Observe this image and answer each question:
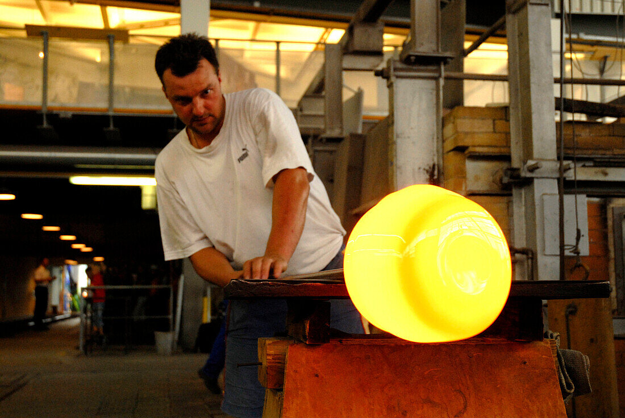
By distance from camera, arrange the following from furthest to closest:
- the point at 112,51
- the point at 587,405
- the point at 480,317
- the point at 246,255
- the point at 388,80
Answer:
1. the point at 112,51
2. the point at 388,80
3. the point at 587,405
4. the point at 246,255
5. the point at 480,317

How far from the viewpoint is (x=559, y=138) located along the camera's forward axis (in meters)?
3.95

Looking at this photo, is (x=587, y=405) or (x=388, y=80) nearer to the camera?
(x=587, y=405)

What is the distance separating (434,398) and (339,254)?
1.03m

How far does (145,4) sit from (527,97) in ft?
34.5

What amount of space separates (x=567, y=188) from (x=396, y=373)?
3.04 meters

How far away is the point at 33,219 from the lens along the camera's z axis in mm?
15766

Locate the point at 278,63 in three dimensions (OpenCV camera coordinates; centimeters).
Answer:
(-57, -243, 908)

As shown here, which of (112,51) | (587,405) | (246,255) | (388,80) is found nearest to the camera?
(246,255)

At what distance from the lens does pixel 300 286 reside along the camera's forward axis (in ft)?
3.53

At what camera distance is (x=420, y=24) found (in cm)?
385

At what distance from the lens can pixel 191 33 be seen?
215cm

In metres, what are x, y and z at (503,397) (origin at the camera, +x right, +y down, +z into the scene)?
(0.40, 0.39, 1.13)

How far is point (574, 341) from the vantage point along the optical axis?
3.05 metres

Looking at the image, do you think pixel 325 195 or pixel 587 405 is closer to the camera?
pixel 325 195

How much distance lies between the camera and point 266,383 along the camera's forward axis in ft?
3.96

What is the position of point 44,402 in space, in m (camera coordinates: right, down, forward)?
(-2.55, 1.84, 5.18)

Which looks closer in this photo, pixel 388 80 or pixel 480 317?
pixel 480 317

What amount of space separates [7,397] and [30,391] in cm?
35

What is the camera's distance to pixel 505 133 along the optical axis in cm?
406

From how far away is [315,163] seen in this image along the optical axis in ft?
22.3

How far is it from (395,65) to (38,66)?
685cm

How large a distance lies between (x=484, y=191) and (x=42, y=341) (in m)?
11.8
